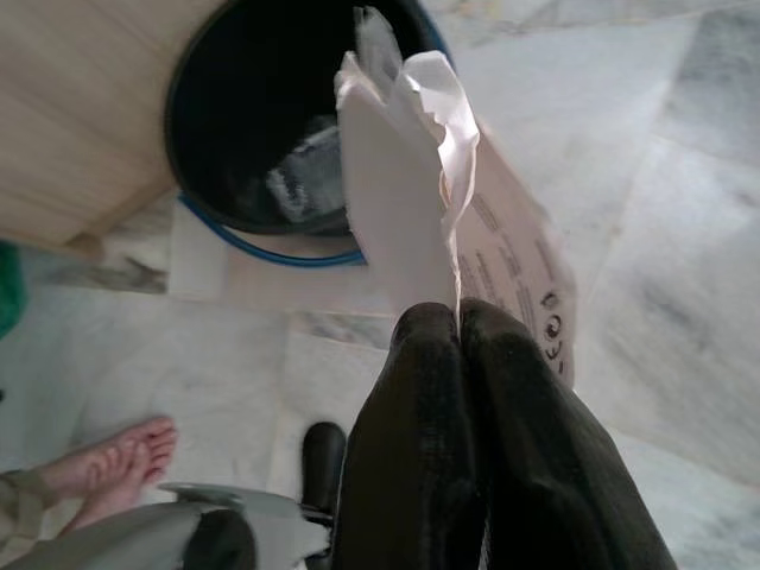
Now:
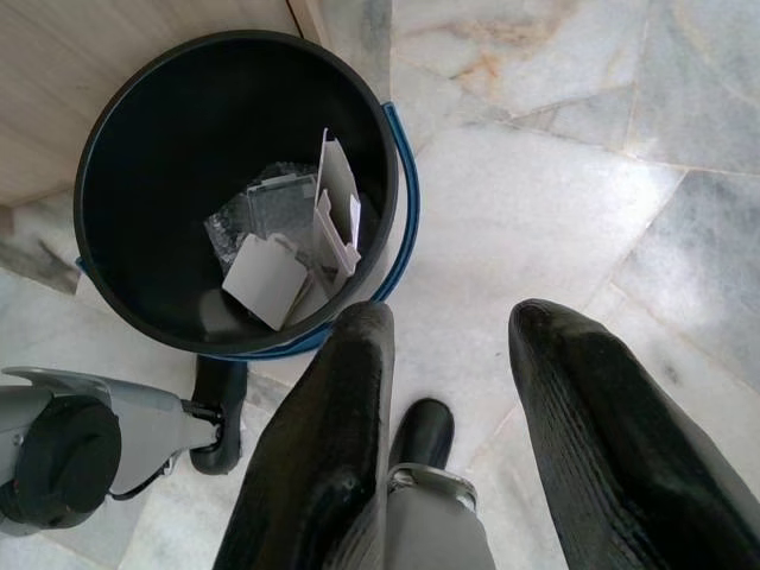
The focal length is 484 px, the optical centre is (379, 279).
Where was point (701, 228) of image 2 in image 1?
[732, 61]
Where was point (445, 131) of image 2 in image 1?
[459, 54]
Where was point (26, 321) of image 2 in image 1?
[131, 327]
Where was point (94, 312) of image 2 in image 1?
[187, 303]
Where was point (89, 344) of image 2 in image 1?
[189, 332]
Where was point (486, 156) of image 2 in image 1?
[502, 63]
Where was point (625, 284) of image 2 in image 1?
[671, 134]
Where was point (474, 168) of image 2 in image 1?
[494, 76]
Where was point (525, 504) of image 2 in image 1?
[639, 364]
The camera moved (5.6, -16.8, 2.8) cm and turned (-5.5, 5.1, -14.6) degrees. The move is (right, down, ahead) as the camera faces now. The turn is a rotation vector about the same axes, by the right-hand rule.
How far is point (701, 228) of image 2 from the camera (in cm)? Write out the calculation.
In image 1: (732, 61)
Lens distortion: small
Corrected for the turn = (732, 61) rotated by (5.5, -5.1, 14.6) degrees = (729, 110)
Shift in y = 110 - 228 = -118 px
Pixels from centre = 110 - 279 = -169 px
Depth = (focal length × move down - pixels from centre × move ahead) / shift = (484 × (-16.8) - (-169) × 2.8) / (-118) = (-8131.2 - (-473.2)) / (-118) = -7658 / (-118) = 64.9 cm
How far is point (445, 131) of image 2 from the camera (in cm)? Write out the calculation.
In image 1: (459, 54)
Lens distortion: small
Corrected for the turn = (459, 54) rotated by (5.5, -5.1, 14.6) degrees = (480, 23)
Shift in y = 23 - 131 = -108 px
Pixels from centre = 23 - 279 = -256 px
Depth = (focal length × move down - pixels from centre × move ahead) / shift = (484 × (-16.8) - (-256) × 2.8) / (-108) = (-8131.2 - (-716.8)) / (-108) = -7414.4 / (-108) = 68.7 cm
